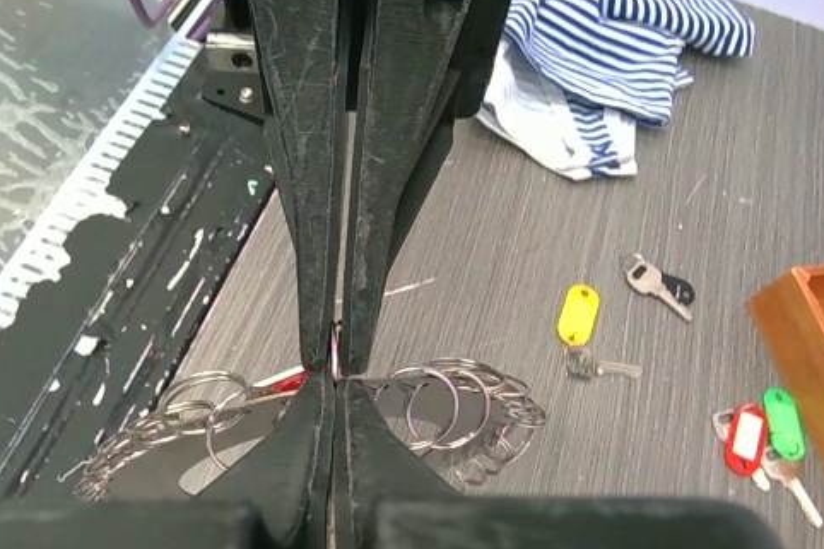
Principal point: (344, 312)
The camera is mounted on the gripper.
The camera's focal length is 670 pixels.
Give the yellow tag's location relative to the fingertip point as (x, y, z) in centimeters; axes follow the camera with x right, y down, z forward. (16.3, -2.0, 30.7)
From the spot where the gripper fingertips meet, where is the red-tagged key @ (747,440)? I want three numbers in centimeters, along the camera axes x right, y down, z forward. (25.9, 6.4, 27.5)
